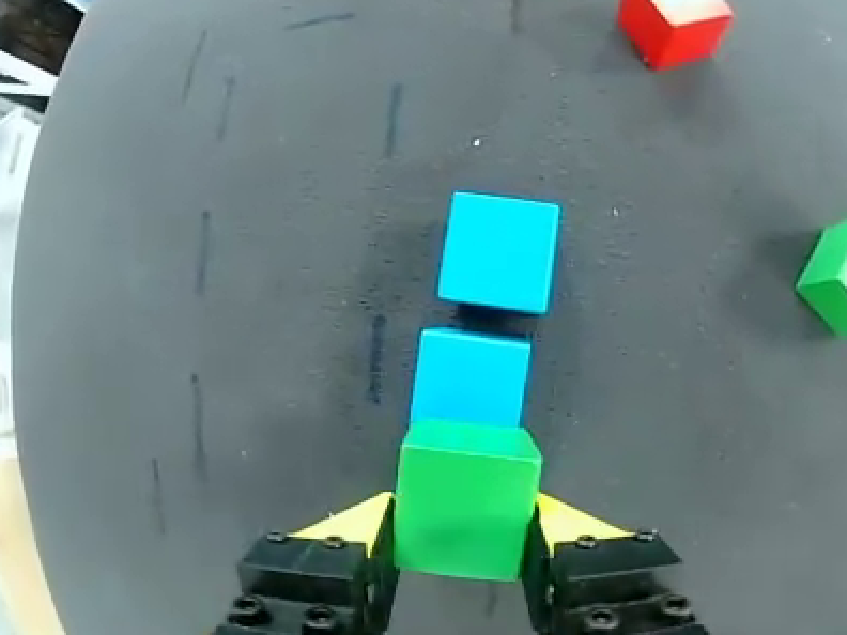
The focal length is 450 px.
the blue cube located at [503, 238] - width: 29 mm.
